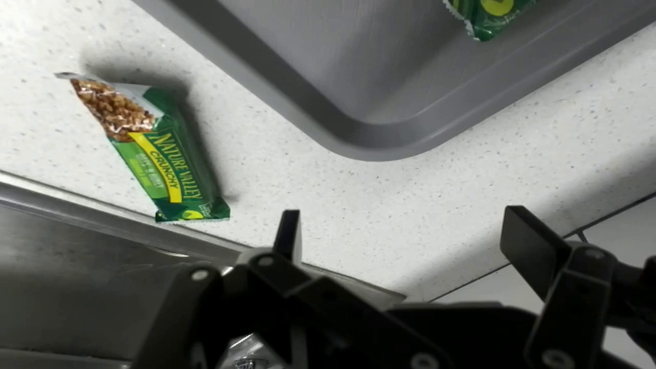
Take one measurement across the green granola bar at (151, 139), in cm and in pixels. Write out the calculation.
Actual size ≈ 4.6 cm
Edge pixels: (123, 159), (184, 116)
Size in pixels = √((184 - 123)² + (159 - 116)²) = 75 px
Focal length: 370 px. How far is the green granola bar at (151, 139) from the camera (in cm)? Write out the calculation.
Depth = focal length · actual size / size in pixels = 370 · 4.6 / 75 = 22.7 cm
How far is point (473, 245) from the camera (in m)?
0.381
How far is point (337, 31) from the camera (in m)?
0.194
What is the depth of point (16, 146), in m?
0.240
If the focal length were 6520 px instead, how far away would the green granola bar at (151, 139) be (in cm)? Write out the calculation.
Depth = focal length · actual size / size in pixels = 6520 · 4.6 / 75 = 399.9 cm
